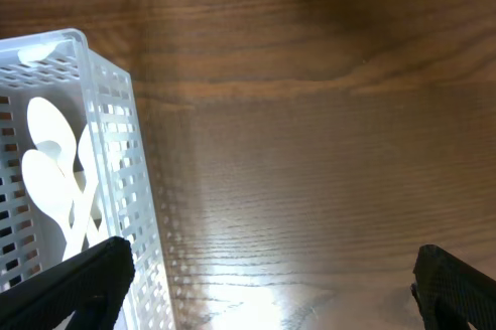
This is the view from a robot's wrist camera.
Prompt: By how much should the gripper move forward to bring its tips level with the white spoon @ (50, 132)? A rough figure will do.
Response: about 0.19 m

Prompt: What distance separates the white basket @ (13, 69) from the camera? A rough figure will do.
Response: about 0.23 m

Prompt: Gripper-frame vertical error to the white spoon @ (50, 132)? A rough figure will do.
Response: down 0.03 m

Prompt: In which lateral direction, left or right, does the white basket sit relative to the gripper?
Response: left

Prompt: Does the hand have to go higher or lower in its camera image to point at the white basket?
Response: up

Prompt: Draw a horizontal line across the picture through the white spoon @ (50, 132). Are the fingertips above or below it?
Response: below

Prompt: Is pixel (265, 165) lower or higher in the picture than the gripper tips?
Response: higher

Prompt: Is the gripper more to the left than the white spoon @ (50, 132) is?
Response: no

